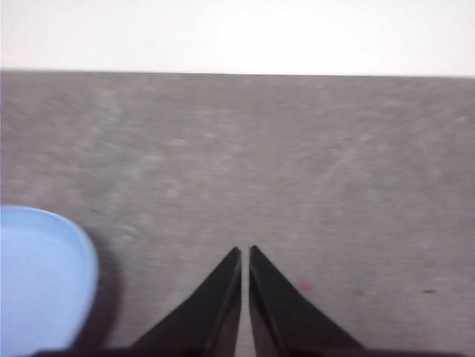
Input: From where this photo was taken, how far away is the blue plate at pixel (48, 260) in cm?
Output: 27.0 cm
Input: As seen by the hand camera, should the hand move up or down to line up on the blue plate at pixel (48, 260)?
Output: Down
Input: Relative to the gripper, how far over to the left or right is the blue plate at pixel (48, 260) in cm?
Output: Left 15.7 cm
